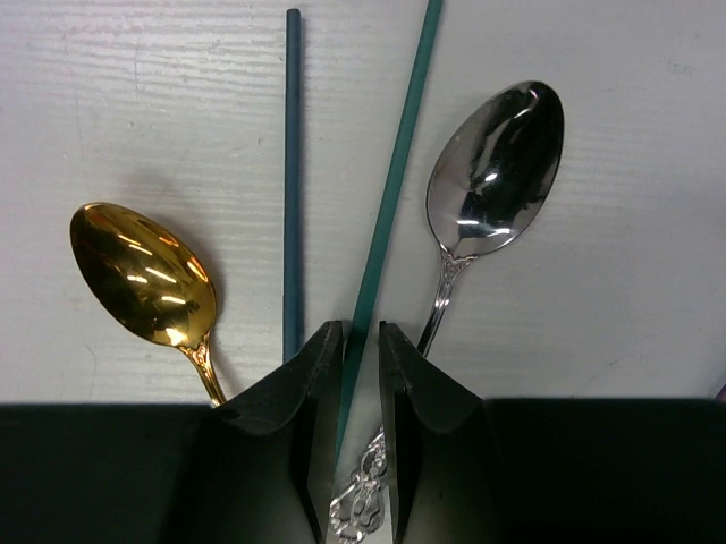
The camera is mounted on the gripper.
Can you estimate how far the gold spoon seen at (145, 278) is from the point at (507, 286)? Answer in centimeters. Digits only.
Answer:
11.2
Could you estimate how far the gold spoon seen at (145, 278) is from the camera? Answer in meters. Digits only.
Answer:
0.130
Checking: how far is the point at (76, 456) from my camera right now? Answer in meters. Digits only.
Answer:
0.032
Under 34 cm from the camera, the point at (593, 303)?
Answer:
yes
